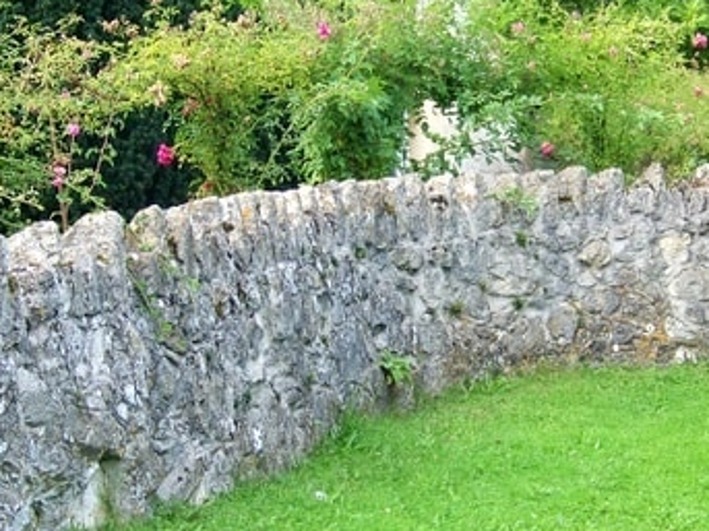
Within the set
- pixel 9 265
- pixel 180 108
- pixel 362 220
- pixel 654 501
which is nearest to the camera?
pixel 9 265

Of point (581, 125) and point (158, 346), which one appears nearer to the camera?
point (158, 346)

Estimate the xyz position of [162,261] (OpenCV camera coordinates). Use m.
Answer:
(-0.99, -0.02, 8.20)

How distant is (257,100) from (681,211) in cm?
361

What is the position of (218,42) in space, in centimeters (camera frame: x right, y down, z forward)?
(-108, -178, 1257)

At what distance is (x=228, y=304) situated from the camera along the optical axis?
28.8 feet

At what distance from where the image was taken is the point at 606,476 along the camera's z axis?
9.02 m

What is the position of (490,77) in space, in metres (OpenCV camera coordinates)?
(1.21, -1.67, 13.91)

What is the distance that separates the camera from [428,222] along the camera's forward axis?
11.4 m

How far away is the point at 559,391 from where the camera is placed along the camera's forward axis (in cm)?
1148

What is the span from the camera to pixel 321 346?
9795 millimetres

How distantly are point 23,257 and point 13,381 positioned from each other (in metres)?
0.66

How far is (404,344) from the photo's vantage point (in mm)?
11089

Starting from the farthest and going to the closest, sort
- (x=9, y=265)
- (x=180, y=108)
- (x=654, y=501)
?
(x=180, y=108) → (x=654, y=501) → (x=9, y=265)

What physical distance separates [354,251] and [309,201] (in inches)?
24.6

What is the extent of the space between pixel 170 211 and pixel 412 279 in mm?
2948

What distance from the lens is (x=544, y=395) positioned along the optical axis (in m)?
11.3

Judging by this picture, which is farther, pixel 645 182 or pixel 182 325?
pixel 645 182

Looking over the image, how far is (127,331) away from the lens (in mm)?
7726

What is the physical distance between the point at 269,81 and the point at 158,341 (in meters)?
5.14

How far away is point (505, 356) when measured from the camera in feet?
39.6

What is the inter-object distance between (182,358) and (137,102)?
438cm

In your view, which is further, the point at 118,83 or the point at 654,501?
the point at 118,83
